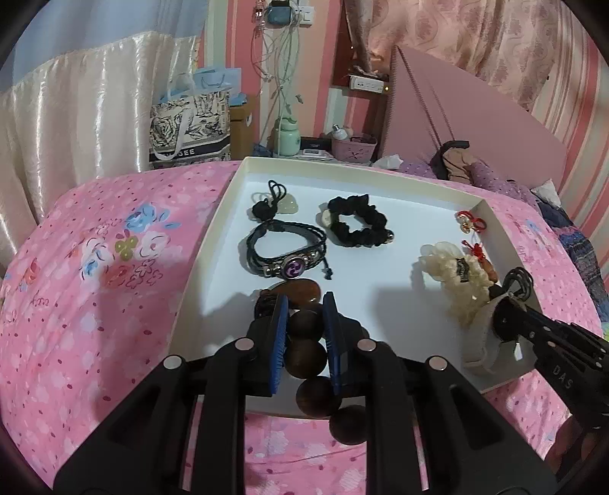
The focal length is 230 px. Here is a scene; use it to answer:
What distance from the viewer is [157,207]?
0.209 meters

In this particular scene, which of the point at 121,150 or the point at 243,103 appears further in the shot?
the point at 243,103

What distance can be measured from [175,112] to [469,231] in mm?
671

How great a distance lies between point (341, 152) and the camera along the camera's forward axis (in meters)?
0.944

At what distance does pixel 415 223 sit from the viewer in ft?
0.819

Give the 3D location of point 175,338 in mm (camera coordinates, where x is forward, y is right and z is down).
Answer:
(113, -75, 55)

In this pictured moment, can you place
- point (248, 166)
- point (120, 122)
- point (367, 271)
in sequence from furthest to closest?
1. point (120, 122)
2. point (248, 166)
3. point (367, 271)

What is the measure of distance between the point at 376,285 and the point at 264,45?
0.965 meters

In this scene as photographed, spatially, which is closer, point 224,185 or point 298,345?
point 298,345

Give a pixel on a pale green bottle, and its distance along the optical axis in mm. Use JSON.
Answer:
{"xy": [288, 139], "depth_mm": 900}

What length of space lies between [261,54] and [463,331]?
3.379ft

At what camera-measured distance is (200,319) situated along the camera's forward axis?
15.2cm

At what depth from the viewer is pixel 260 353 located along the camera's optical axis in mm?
75

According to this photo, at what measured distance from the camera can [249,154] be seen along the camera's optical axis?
35.29 inches

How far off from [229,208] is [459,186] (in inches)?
14.30

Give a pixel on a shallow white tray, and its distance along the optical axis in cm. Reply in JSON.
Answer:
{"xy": [225, 206], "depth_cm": 19.9}

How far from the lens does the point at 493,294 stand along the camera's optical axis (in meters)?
0.161

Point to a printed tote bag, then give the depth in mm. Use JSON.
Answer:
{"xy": [190, 130], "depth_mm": 510}

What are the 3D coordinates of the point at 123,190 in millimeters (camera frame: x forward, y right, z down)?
(241, -243, -71)

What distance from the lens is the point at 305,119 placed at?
36.69 inches

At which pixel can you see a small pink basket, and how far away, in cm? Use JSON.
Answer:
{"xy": [354, 144], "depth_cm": 90.2}
